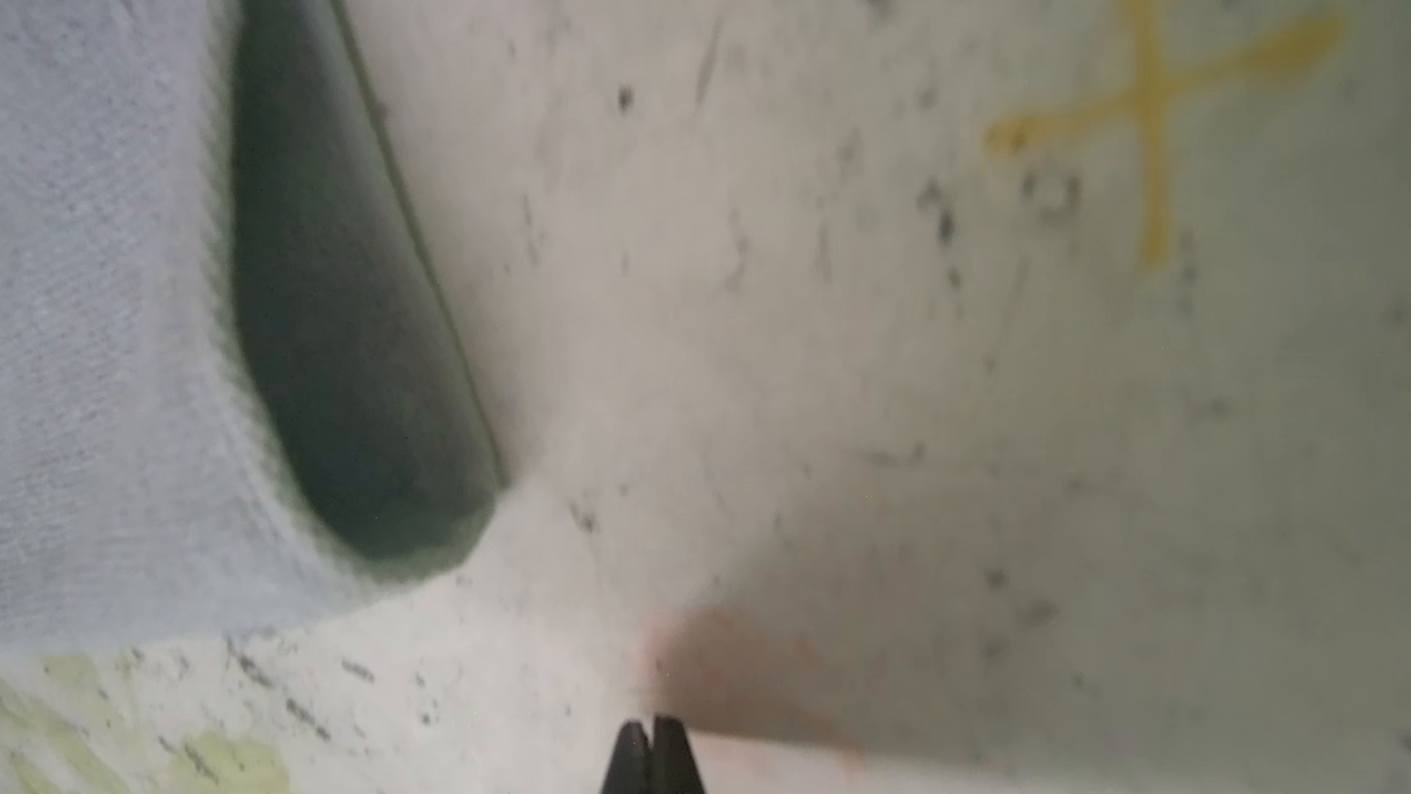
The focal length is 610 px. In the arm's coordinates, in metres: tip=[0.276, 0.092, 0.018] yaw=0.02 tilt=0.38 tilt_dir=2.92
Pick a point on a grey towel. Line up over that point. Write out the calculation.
Grey towel: at (2, 249)
Where the gripper would land: (661, 710)
Gap right in the image ~ -0.123 m
Gap up in the image ~ 0.065 m
Image right, in the arm's axes = (cos(yaw), sin(yaw)) = (cos(0.02), sin(0.02)) = (1.000, 0.020)
Image up, in the arm's axes = (-sin(yaw), cos(yaw)) = (-0.020, 1.000)
Move = gap right * image right + gap up * image up = -0.123 * (1.000, 0.020) + 0.065 * (-0.020, 1.000) = (-0.124, 0.063) m
Goal = tip + move = (0.276, 0.092) + (-0.124, 0.063) = (0.152, 0.155) m
Distance to move = sqrt((-0.124)**2 + 0.063**2) = 0.139 m
Lined up before moving (within 0.02 m)? 0.139 >= 0.02, so no
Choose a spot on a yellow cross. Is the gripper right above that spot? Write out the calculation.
Yellow cross: at (1156, 92)
Where the gripper would land: (661, 710)
Gap right in the image ~ 0.046 m
Gap up in the image ~ 0.086 m
Image right, in the arm's axes = (cos(yaw), sin(yaw)) = (cos(0.02), sin(0.02)) = (1.000, 0.020)
Image up, in the arm's axes = (-sin(yaw), cos(yaw)) = (-0.020, 1.000)
Move = gap right * image right + gap up * image up = 0.046 * (1.000, 0.020) + 0.086 * (-0.020, 1.000) = (0.044, 0.087) m
Goal = tip + move = (0.276, 0.092) + (0.044, 0.087) = (0.320, 0.179) m
Distance to move = sqrt(0.044**2 + 0.087**2) = 0.097 m
Lined up (within 0.02 m)? 0.097 >= 0.02, so no
